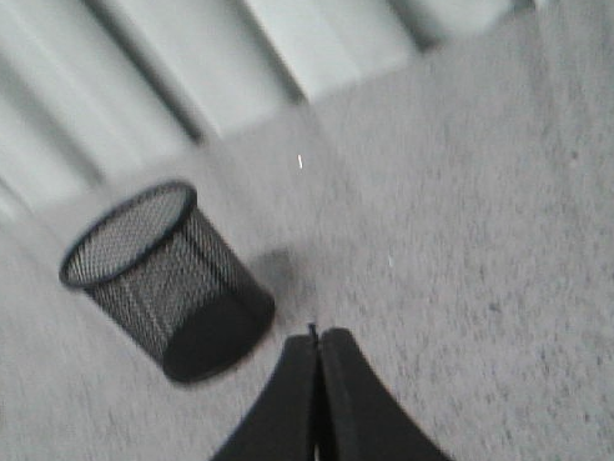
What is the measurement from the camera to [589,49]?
0.443 m

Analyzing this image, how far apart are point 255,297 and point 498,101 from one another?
0.767 feet

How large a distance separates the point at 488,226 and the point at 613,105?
0.387 feet

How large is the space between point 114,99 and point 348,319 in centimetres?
46.7

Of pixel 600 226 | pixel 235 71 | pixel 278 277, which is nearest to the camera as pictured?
pixel 600 226

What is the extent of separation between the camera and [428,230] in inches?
14.71

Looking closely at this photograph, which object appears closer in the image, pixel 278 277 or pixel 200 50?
pixel 278 277

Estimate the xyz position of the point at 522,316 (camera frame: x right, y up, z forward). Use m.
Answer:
(0.101, -0.040, 0.287)

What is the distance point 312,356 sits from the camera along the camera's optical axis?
10.1 centimetres

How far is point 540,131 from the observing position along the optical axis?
393mm

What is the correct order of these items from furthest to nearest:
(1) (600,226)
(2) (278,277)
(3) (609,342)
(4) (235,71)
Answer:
(4) (235,71), (2) (278,277), (1) (600,226), (3) (609,342)

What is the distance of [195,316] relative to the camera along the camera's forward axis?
34.3cm

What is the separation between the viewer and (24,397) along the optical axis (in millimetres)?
459

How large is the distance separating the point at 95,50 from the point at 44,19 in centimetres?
5.6

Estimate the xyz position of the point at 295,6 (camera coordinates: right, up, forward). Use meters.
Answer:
(-0.012, 0.220, 0.598)

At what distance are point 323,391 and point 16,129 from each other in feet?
2.532

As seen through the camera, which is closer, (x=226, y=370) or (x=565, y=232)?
(x=565, y=232)

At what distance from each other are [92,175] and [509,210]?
23.81 inches

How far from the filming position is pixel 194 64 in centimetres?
65.7

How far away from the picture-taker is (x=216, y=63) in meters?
0.657

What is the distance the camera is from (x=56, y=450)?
39.0 centimetres

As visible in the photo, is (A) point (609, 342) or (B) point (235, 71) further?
(B) point (235, 71)

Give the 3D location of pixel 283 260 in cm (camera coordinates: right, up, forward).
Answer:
(-1.6, -2.1, 42.8)
